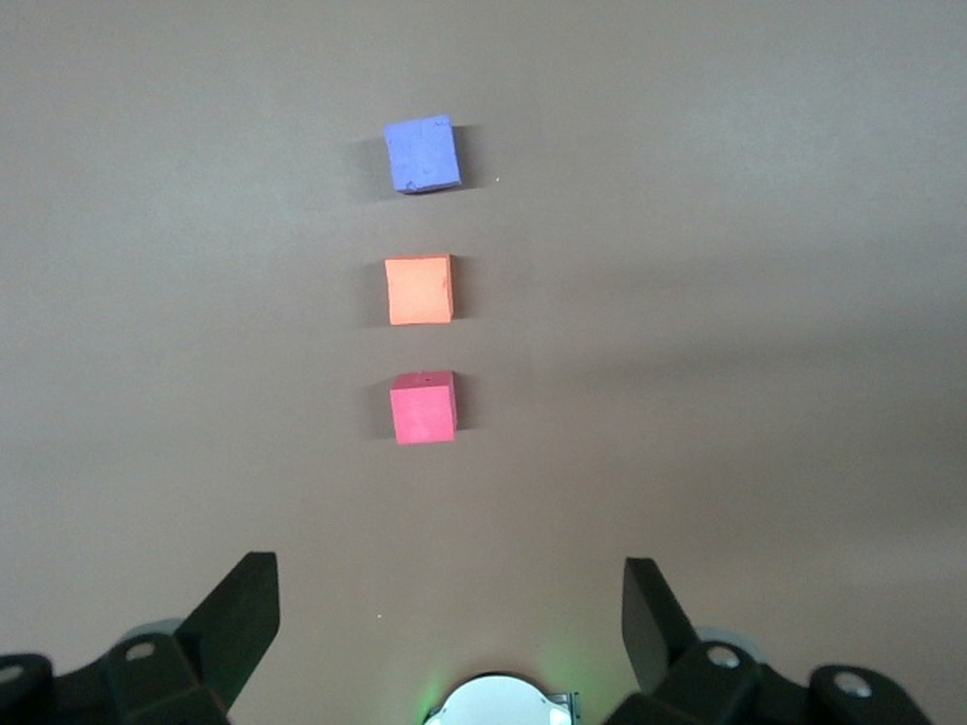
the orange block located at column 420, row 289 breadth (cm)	6.1
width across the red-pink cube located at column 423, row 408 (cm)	6.5
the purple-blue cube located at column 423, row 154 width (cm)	6.4
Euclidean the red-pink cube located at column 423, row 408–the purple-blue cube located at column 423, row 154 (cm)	24.4
